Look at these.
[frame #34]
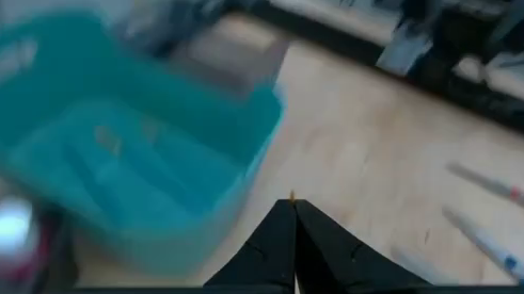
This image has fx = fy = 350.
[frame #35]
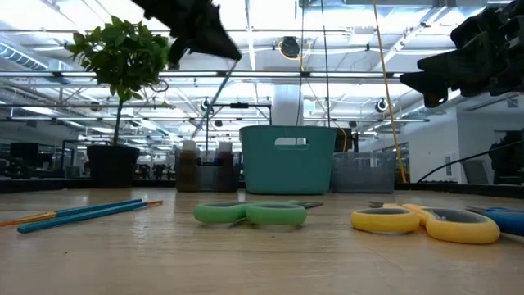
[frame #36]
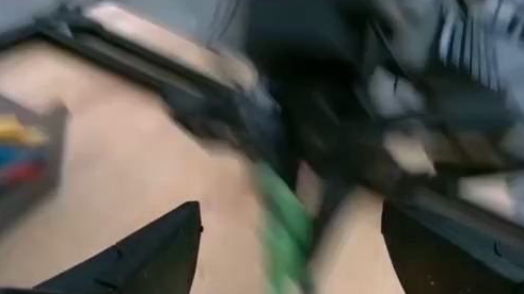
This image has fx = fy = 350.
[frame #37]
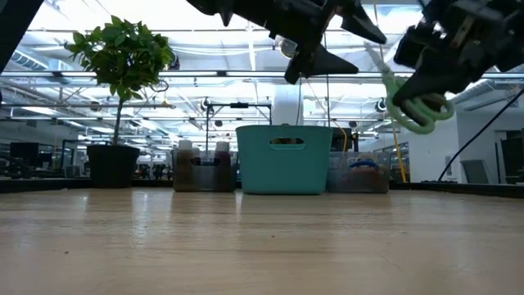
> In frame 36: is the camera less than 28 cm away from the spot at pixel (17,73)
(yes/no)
No
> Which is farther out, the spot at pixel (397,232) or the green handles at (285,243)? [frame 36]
The green handles at (285,243).
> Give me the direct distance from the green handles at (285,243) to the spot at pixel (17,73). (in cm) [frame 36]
It comes to 38.8 cm.
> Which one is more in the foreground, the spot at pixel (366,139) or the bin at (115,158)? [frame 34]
The bin at (115,158) is nearer.
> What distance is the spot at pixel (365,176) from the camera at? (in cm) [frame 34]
Close to 41.4 cm.
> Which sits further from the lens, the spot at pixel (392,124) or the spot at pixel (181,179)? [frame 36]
The spot at pixel (181,179), by depth.
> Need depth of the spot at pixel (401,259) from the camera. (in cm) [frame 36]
It's about 9.4 cm away.
